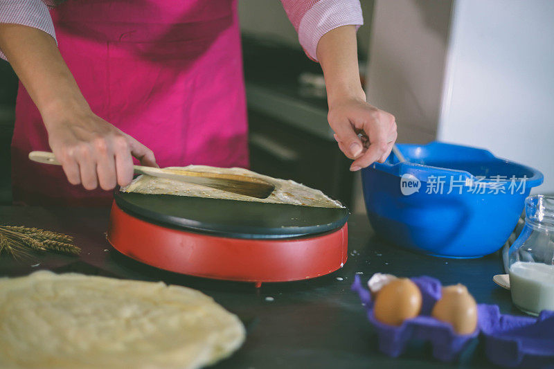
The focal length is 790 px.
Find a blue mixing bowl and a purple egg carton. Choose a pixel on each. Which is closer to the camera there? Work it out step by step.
Blue mixing bowl: pixel (447, 199), depth ≈ 106.3 cm
Purple egg carton: pixel (417, 324), depth ≈ 78.8 cm
Depths: 78.8 < 106.3
Closer: purple egg carton
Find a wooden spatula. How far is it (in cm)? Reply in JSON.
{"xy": [189, 178], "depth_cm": 102.6}
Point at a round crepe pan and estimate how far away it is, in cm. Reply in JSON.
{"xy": [230, 237], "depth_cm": 91.3}
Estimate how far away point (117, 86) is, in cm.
131.7
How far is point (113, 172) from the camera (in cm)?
94.3
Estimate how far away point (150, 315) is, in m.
0.81
